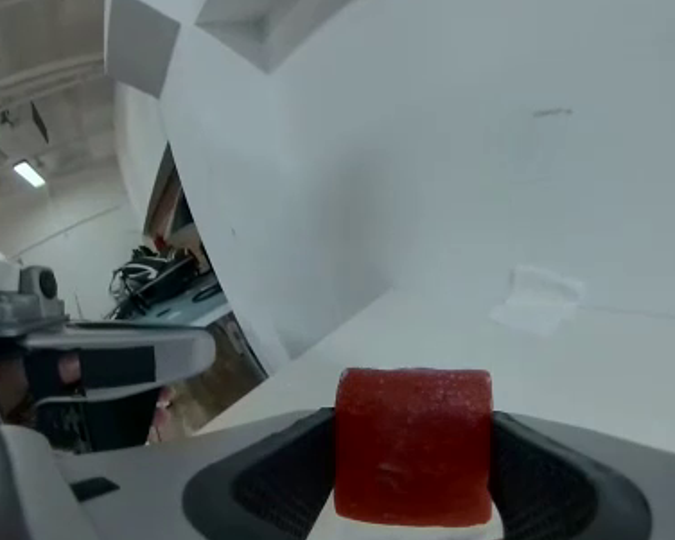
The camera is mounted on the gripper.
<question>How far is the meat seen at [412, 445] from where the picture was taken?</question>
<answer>Relative to the camera, the meat seen at [412, 445] sits at a depth of 0.080 metres.</answer>
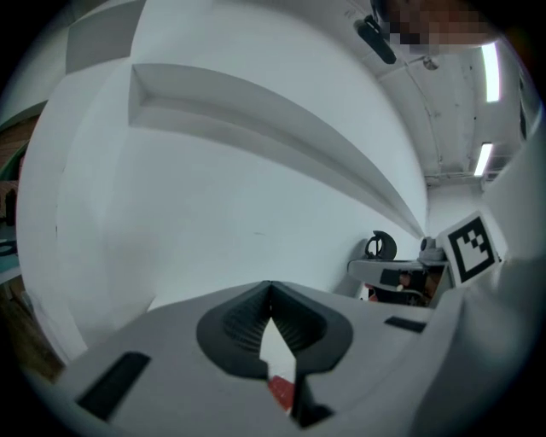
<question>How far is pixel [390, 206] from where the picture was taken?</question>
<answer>Relative to the camera, pixel [390, 206] sits at a depth of 1.023 metres.</answer>
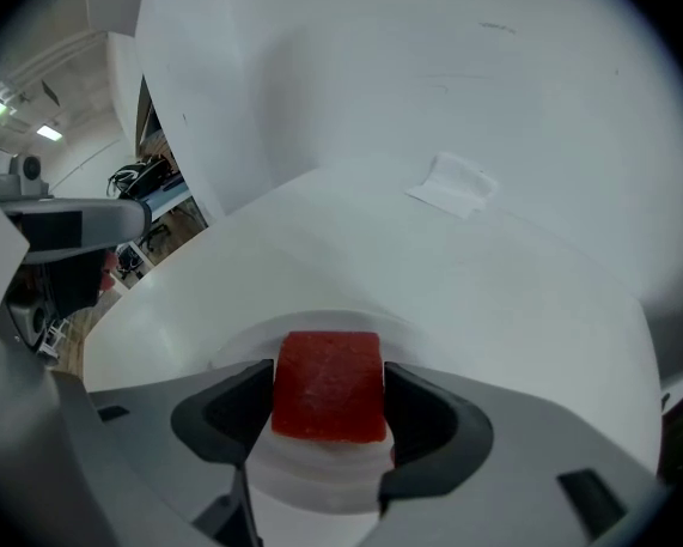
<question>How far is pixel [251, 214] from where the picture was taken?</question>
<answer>Relative to the camera, pixel [251, 214] sits at a depth of 0.282 metres.</answer>
